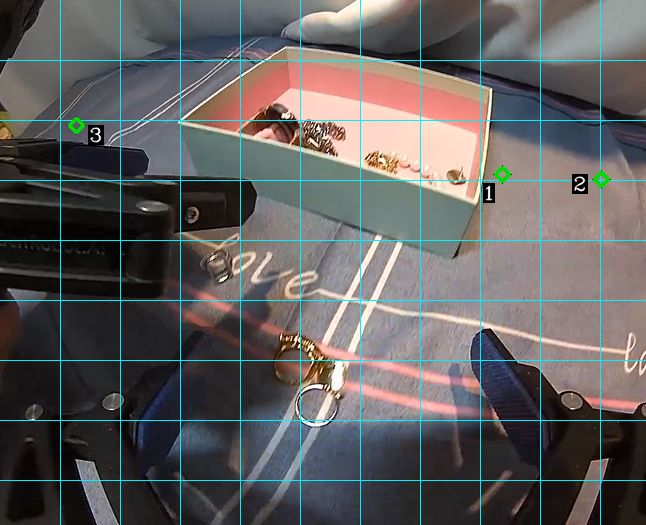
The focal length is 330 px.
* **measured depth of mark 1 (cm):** 22.1
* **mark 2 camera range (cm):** 20.3
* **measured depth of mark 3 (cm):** 34.7
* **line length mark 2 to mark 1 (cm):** 10.7
